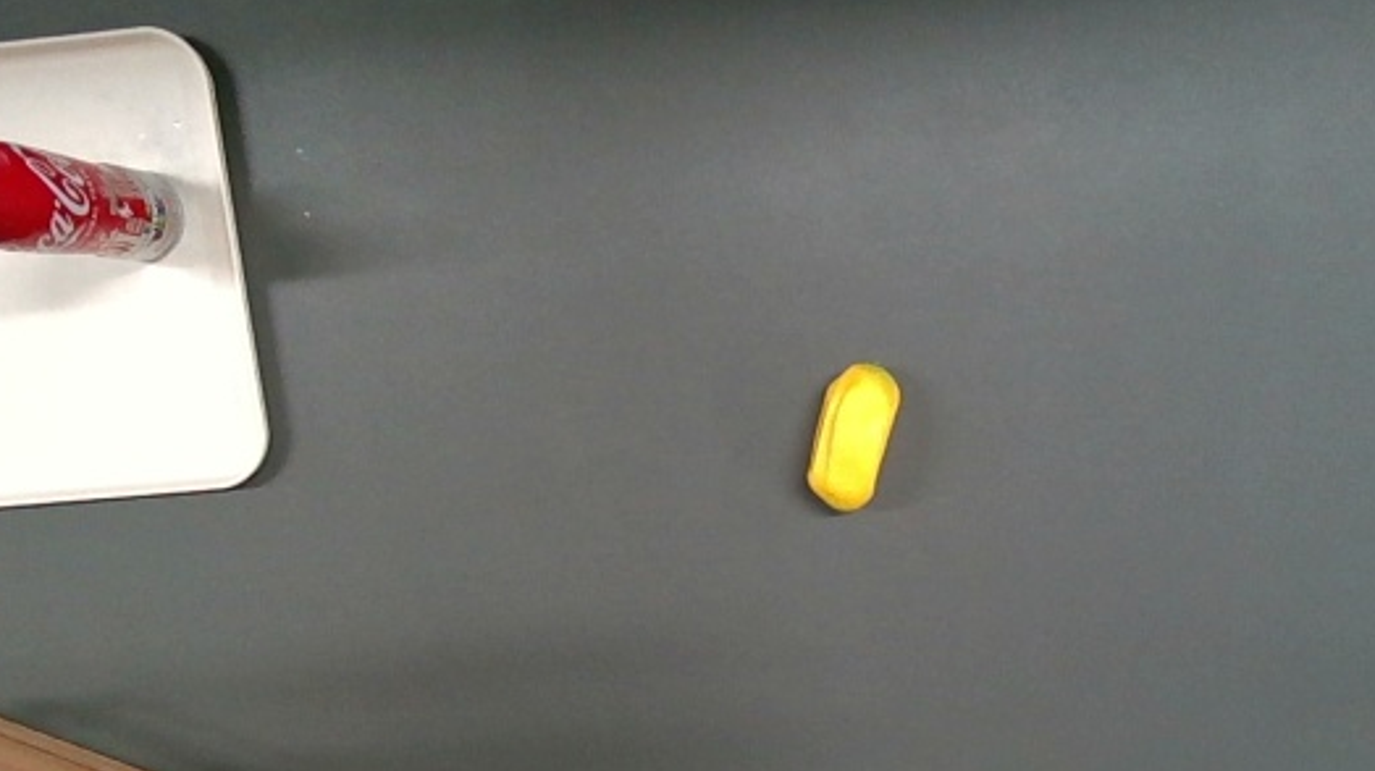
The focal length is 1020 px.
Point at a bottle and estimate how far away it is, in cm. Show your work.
Pixel: (38, 200)
Opposite edges: (23, 249), (34, 150)
Apparent span = √((34 − 23)² + (249 − 150)²) = 100 px
Physical span ≈ 4.9 cm
Distance from the camera = focal length × physical span / apparent span = 1020 × 4.9 / 100 = 50.0 cm
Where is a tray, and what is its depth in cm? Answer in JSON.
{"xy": [64, 397], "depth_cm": 61.0}
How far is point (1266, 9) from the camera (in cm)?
55.4
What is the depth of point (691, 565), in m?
0.61
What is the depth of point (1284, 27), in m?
0.56
